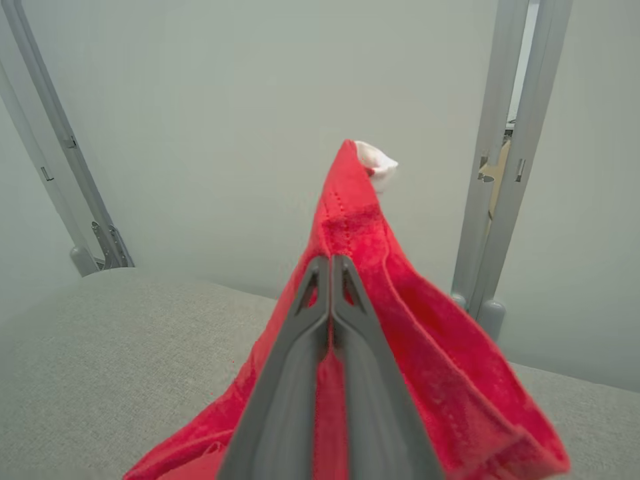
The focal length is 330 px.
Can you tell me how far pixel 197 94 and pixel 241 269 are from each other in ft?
1.370

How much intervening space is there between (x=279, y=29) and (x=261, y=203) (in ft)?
1.075

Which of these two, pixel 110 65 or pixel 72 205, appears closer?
pixel 110 65

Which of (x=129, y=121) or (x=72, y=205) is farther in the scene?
(x=72, y=205)

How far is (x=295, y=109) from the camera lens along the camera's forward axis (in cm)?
58.0

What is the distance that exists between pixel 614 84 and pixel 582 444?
16.26 inches

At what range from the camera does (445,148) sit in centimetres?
51.2

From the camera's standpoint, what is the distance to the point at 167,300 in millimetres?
474

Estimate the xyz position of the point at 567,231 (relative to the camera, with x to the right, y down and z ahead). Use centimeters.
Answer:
(37.8, -1.3, 49.8)

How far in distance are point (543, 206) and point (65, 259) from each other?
108.3 centimetres

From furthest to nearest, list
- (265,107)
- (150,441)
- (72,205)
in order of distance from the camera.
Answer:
(72,205), (265,107), (150,441)

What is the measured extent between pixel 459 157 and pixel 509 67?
13.5 centimetres

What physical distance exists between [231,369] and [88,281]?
356mm

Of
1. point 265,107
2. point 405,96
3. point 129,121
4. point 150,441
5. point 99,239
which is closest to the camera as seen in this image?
point 150,441

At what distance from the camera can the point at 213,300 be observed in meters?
0.477

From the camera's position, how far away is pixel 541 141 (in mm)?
456

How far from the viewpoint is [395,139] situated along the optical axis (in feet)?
1.759

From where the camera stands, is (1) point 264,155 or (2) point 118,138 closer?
(1) point 264,155

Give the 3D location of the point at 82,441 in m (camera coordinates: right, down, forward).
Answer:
(-0.216, 0.184, 0.290)

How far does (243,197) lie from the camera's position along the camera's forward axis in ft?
2.387

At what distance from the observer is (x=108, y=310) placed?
0.459m

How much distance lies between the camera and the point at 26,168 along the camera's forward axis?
0.741 meters

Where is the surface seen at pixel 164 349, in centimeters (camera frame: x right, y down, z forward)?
(-18.3, 12.8, 38.4)
